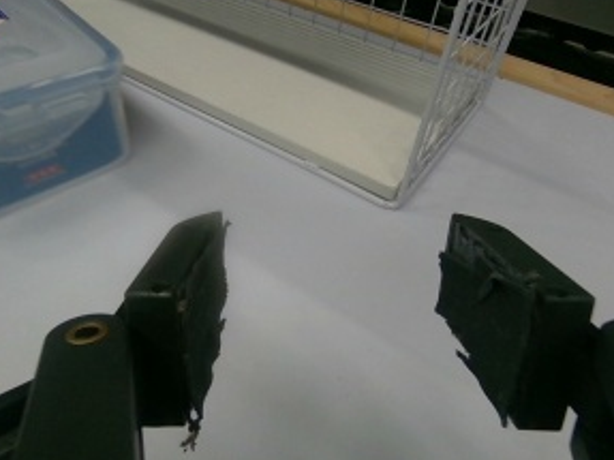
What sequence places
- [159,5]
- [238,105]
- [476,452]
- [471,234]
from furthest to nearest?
[159,5] > [238,105] > [476,452] > [471,234]

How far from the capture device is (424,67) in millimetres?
372

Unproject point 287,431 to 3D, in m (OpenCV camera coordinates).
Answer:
(-0.008, 0.081, 0.187)

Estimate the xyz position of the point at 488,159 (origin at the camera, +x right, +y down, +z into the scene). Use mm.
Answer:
(123, -48, 321)

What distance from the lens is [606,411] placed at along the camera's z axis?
0.07 meters

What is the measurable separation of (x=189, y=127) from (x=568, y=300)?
284mm

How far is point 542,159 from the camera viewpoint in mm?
326

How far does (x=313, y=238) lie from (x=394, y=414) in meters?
0.10

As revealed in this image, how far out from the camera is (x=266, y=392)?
197mm

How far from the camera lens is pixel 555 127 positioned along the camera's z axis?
1.164ft

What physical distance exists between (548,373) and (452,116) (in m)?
0.27

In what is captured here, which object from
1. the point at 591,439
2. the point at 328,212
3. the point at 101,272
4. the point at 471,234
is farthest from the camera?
the point at 328,212

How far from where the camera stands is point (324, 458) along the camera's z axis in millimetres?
181

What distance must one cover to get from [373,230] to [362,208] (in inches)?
0.68

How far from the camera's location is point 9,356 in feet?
0.64

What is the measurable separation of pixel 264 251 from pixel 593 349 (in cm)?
19.0

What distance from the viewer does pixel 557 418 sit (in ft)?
0.25

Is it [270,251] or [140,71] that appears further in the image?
[140,71]

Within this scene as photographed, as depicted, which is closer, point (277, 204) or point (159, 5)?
point (277, 204)

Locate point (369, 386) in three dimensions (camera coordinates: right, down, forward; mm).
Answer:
(27, 68, 203)

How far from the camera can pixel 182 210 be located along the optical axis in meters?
0.26

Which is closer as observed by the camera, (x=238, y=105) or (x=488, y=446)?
(x=488, y=446)

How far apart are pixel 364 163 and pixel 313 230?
0.06m
